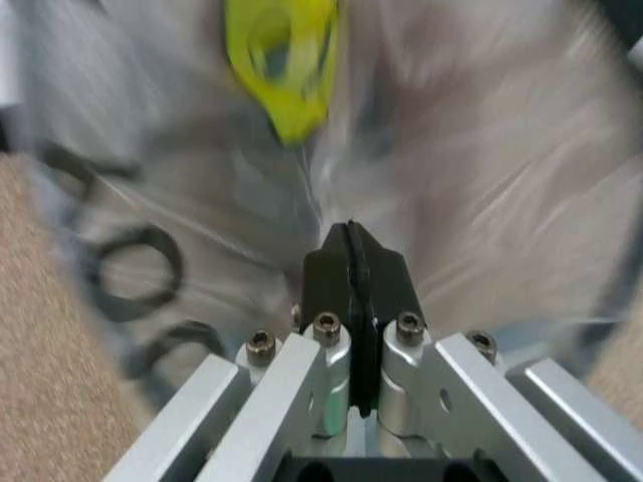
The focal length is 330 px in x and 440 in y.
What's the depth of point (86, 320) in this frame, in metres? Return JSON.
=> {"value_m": 0.355}
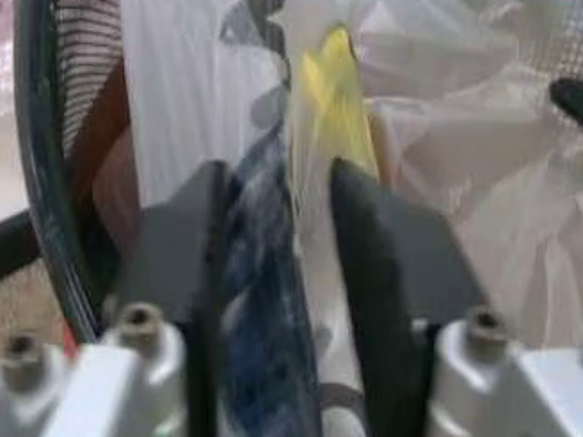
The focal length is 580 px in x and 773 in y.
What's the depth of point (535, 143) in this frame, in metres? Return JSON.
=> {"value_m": 0.246}
